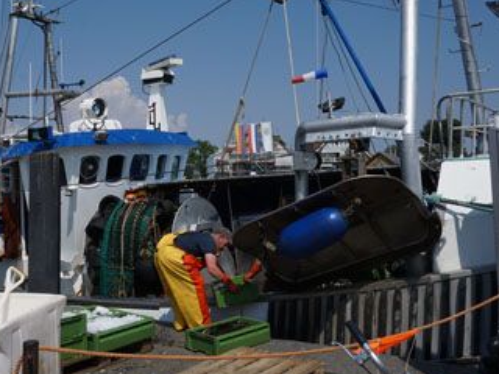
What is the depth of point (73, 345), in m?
5.68
